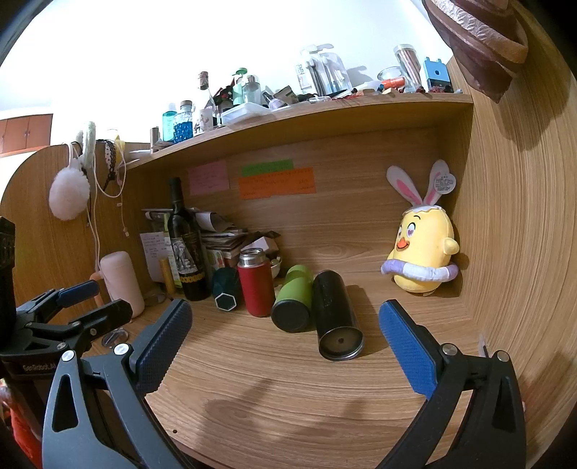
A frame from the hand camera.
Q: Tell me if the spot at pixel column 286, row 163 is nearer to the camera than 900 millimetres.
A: Yes
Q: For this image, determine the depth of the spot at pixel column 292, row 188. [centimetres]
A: 56.3 centimetres
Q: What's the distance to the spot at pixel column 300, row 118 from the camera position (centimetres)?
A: 31.5 centimetres
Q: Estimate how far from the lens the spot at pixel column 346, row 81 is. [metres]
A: 0.408 metres
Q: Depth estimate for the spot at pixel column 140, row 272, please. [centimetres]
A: 54.3 centimetres
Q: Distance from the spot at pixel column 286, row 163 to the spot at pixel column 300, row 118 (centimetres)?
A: 23.4 centimetres
